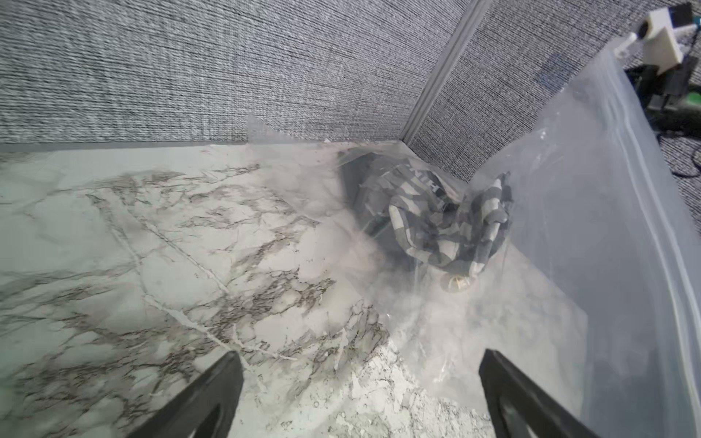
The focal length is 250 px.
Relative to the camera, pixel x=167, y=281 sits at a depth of 0.26 m.
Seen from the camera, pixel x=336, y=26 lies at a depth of 0.47 m.
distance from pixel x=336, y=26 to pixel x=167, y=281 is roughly 0.49 m
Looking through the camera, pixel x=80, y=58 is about 0.29 m away.
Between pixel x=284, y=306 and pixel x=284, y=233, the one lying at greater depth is pixel x=284, y=233.
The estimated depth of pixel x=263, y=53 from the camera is 0.42 m.
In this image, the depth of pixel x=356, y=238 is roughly 0.43 m.
